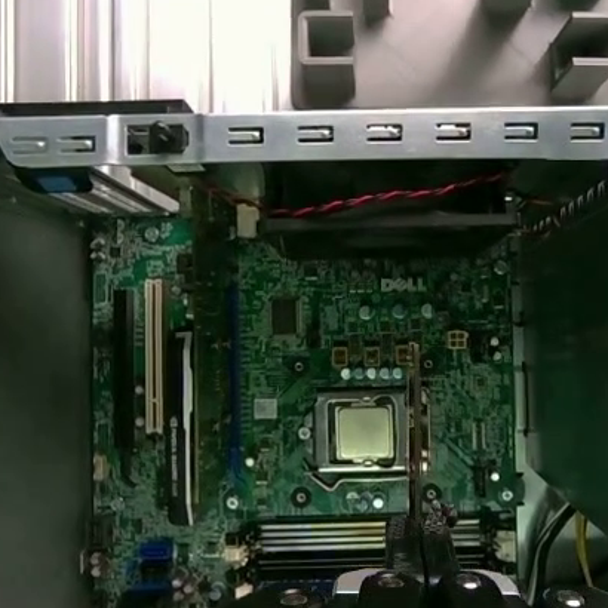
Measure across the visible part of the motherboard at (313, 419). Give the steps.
True size ≈ 24.3 cm
Endpoints: (94, 431), (513, 410)
Apparent size = sqrt((513 - 94)^2 + (431 - 410)^2) = 420 px
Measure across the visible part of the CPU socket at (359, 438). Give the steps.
True size ≈ 4.8 cm
Endpoints: (359, 389), (359, 473)
Apparent size = 473 - 389 = 84 px
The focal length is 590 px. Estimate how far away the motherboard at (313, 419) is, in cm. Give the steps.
Distance = focal length * true size / apparent size = 590 * 24.3 / 420 = 34.1 cm
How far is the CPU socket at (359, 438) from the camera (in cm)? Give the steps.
Distance = focal length * true size / apparent size = 590 * 4.8 / 84 = 33.7 cm
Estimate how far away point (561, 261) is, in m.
0.281
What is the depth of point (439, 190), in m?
0.195
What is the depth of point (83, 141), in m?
0.186
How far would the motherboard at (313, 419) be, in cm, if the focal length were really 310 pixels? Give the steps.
Distance = focal length * true size / apparent size = 310 * 24.3 / 420 = 17.9 cm
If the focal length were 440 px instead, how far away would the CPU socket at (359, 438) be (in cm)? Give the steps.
Distance = focal length * true size / apparent size = 440 * 4.8 / 84 = 25.1 cm
